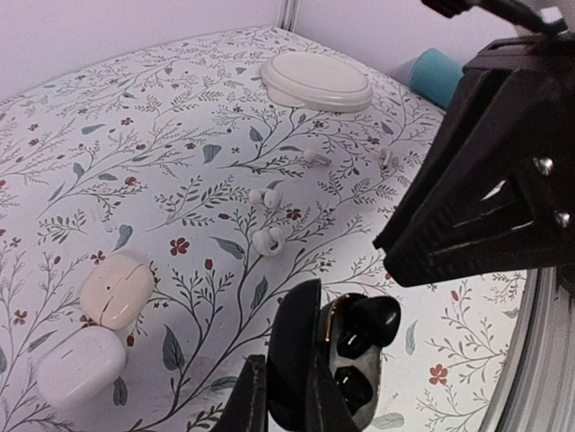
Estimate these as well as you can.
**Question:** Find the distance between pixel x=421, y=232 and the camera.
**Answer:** 8.9 cm.

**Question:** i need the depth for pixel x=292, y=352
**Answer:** 8.6 cm.

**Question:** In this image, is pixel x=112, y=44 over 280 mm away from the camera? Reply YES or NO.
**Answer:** YES.

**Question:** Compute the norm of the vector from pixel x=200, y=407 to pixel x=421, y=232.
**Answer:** 16.3 cm.

